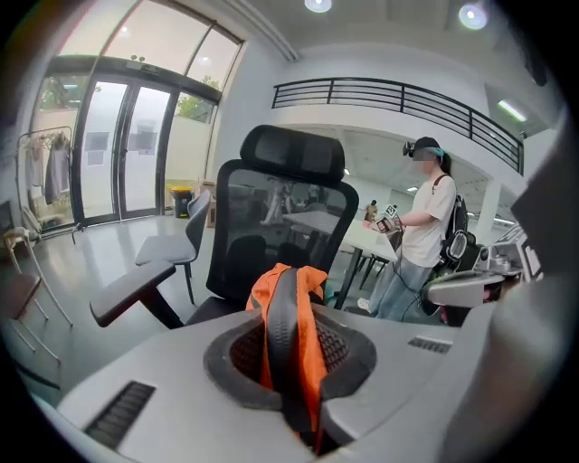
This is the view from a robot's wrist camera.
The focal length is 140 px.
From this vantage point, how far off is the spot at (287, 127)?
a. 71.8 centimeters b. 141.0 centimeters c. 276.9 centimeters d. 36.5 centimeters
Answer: c
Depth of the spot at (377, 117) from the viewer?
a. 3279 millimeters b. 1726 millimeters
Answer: b
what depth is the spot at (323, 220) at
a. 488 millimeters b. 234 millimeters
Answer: a
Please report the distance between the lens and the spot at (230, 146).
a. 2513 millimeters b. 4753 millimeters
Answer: a
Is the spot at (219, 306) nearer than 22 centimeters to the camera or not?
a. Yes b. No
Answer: b
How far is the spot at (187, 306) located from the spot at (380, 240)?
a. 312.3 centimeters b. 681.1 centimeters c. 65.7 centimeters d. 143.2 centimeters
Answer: d
